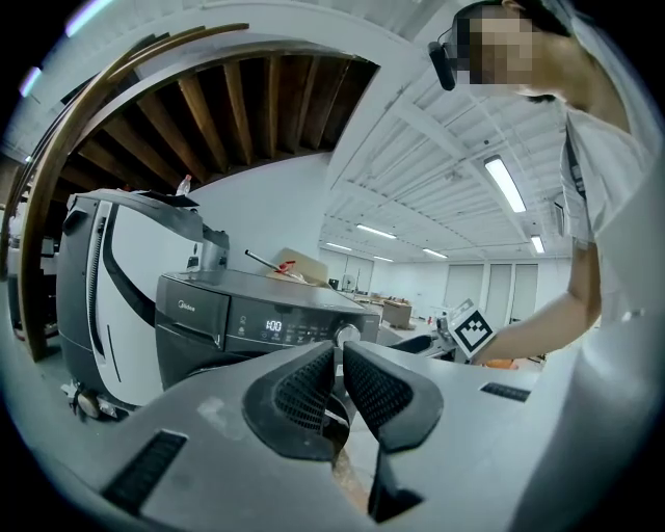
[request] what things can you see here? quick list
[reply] A black gripper, a dark Midea appliance, a tall white and grey machine, a wooden staircase, a fiducial marker, ceiling lights and a person.
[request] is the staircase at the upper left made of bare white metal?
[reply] No, the staircase looks like brown wood.
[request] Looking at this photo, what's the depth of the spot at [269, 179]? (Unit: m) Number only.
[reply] 1.57
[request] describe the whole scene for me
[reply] A black two-finger gripper is in the foreground, facing a dark Midea appliance with a lit display and a knob, with a tall white and grey machine to its left. On the right, a person in a light short-sleeved top stands close by, near a black-and-white fiducial marker. Behind them is a large white room with ceiling lights, and the underside of a wooden staircase is at the upper left.
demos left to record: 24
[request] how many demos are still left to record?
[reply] There are 24 demos left to record.
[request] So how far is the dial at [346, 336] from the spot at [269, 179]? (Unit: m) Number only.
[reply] 1.83
